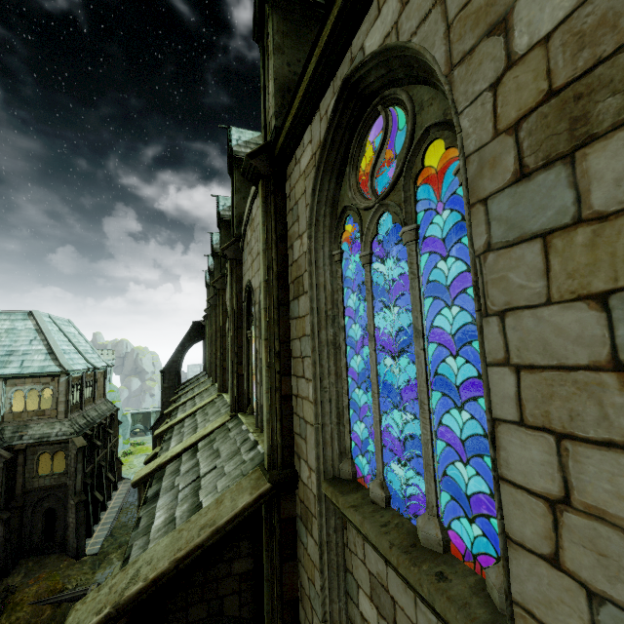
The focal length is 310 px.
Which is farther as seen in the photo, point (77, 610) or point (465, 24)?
point (77, 610)

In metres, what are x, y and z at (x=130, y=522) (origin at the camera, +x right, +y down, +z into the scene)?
(-17.67, 20.41, 30.31)

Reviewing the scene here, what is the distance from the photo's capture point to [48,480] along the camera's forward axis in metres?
25.5

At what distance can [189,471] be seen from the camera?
8445 mm

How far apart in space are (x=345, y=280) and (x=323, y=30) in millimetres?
3400

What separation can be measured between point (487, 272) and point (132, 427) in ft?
238

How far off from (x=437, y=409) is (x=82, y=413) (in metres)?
32.8

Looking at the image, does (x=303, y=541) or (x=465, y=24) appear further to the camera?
(x=303, y=541)

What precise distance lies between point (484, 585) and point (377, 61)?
5.07m

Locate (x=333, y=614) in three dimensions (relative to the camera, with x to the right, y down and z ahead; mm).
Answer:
(324, 4469, 4605)

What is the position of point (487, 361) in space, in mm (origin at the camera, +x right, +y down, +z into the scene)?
(1151, 324, 2053)

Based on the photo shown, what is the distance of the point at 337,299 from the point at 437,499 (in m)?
2.96

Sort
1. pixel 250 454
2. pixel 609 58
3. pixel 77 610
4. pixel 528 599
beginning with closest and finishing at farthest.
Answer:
pixel 609 58, pixel 528 599, pixel 77 610, pixel 250 454

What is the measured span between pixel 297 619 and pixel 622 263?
284 inches

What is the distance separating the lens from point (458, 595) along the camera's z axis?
2451mm

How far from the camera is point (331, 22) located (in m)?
3.81

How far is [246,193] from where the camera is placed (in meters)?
12.0

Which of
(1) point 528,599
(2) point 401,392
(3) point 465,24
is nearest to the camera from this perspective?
(1) point 528,599

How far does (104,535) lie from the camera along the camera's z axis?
2766 cm

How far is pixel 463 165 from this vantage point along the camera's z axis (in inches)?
87.4

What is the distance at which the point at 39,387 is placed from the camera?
88.1 ft

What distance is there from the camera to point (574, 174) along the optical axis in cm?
159

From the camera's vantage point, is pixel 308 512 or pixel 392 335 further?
pixel 392 335
